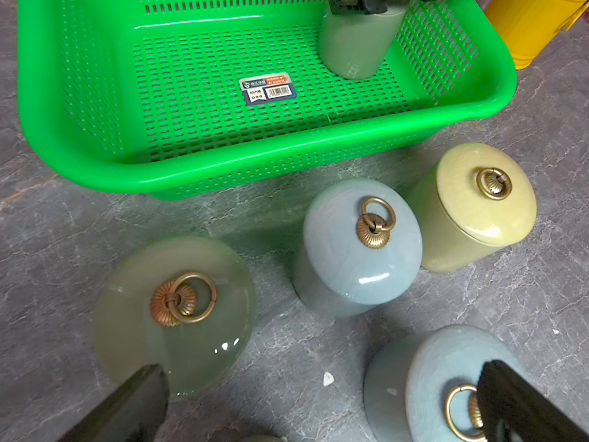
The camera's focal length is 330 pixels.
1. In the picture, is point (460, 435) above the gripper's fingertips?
no
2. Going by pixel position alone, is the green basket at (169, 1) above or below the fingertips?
above
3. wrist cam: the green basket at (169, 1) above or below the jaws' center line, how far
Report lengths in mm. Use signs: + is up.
102
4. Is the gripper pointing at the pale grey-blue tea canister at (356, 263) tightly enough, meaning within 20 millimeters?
no
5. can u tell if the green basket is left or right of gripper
left
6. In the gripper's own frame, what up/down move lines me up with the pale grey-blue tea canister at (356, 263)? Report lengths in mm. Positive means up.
-34
